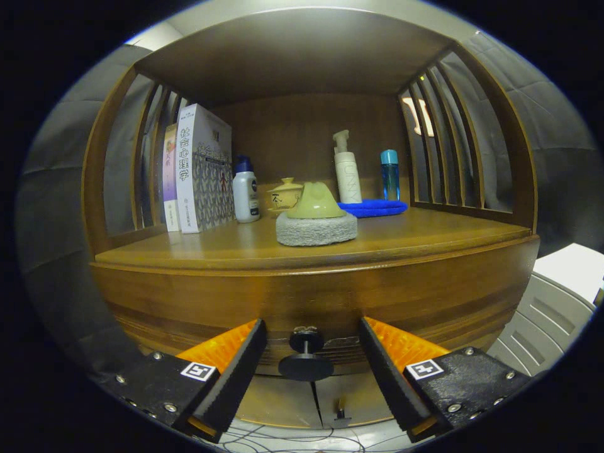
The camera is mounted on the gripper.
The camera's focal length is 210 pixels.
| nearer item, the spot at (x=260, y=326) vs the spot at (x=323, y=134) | the spot at (x=260, y=326) |
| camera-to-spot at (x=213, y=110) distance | 45 centimeters |
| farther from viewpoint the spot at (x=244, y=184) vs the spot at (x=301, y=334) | the spot at (x=244, y=184) |
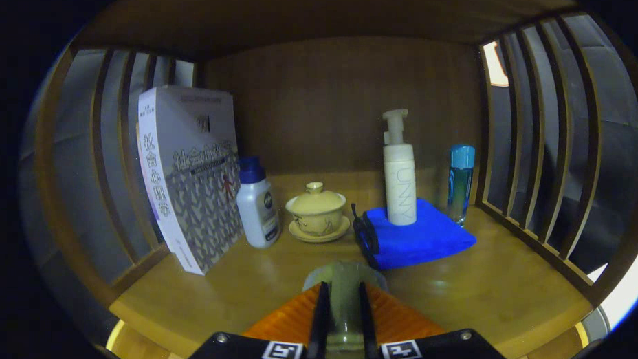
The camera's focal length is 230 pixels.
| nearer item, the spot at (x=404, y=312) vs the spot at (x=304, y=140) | the spot at (x=404, y=312) |
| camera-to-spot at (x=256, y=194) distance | 27 centimeters |
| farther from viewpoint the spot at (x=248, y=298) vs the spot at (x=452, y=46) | the spot at (x=452, y=46) |
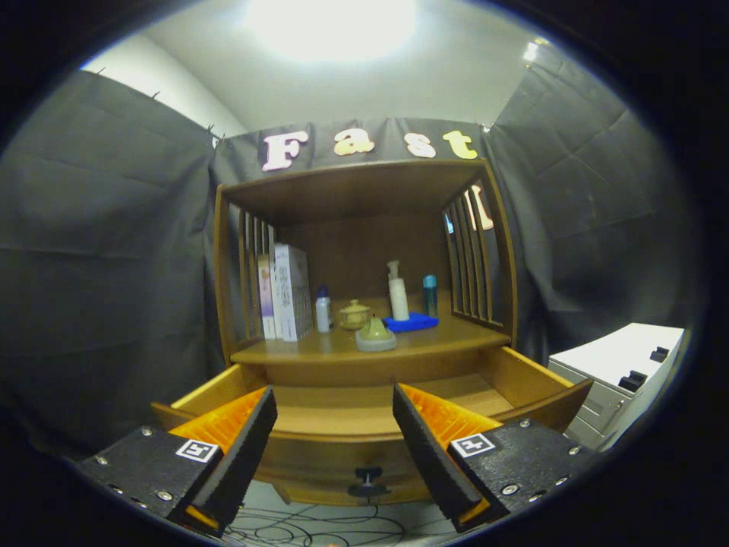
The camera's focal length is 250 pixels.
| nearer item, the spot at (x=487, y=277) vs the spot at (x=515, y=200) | the spot at (x=487, y=277) |
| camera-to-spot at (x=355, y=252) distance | 76 centimeters |
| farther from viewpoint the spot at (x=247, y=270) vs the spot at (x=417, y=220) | the spot at (x=417, y=220) |
